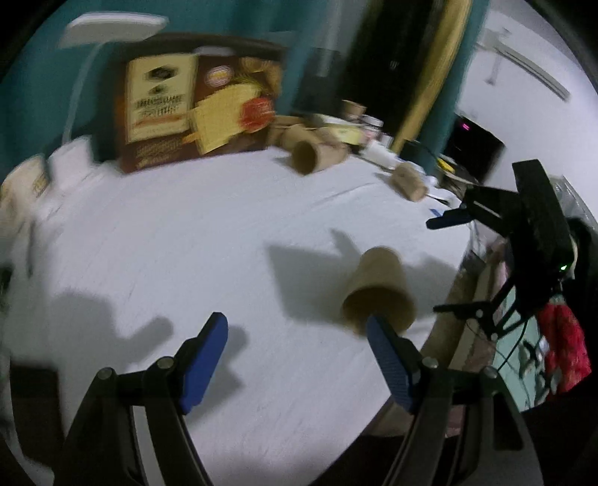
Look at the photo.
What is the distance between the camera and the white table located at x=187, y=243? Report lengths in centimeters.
The depth is 25.5 cm.

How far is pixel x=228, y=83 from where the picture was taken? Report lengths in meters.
0.330 m.

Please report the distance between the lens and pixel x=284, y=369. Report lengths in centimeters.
Roughly 18.4 cm from the viewpoint.

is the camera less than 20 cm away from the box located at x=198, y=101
Nope

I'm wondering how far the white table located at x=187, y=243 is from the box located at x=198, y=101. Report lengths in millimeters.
I'd say 278 mm.

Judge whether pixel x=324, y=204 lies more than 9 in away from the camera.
Yep

